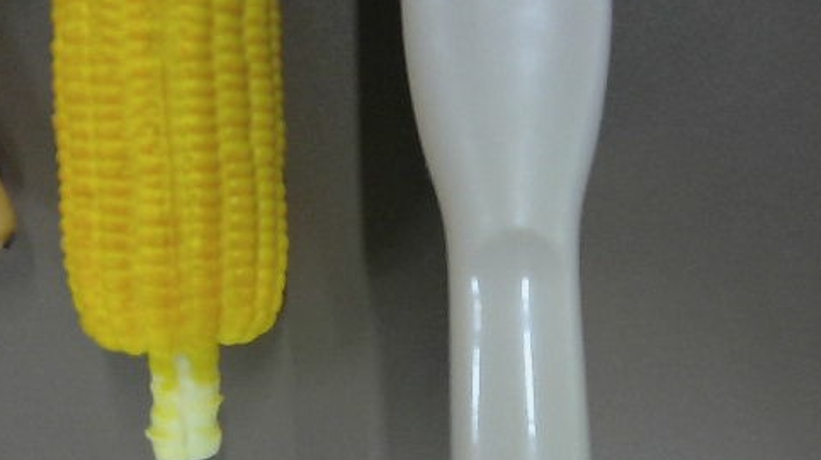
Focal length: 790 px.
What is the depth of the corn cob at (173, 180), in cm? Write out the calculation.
True size ≈ 4.8 cm
Edges: (60, 184), (281, 178)
Size in the image = sqrt((281 - 60)^2 + (184 - 178)^2) = 221 px
Distance from the camera = focal length * true size / size in the image = 790 * 4.8 / 221 = 17.2 cm
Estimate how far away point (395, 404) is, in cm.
22.8
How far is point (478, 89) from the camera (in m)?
0.137
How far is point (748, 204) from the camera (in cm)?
21.3
